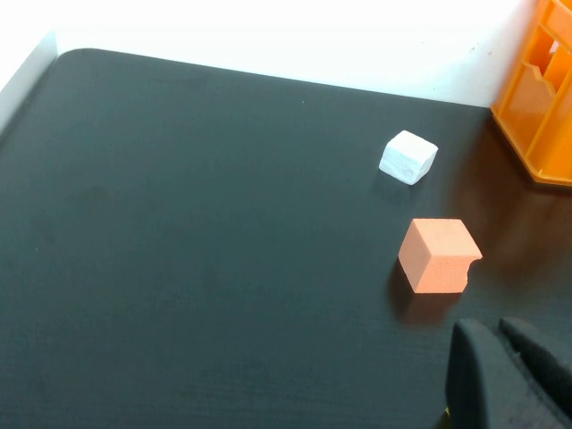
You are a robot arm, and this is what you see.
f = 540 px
Which way, left or right, should the orange cube near (437, 256) be pushed, as seen from the camera, to bring it to the middle of the picture?
left

If the photo is rotated 90 degrees clockwise, which ends up farther left: the white cube near (408, 156) or the orange cube near (437, 256)?
the orange cube

Sorting the orange cube near (437, 256) and the white cube near (408, 156) by pixel row counted from the top, smallest first, which ends up first in the list: the white cube near (408, 156) or the orange cube near (437, 256)?
the white cube

If the photo were flipped vertically, which side would the orange cube near (437, 256) be on, right or left?
right

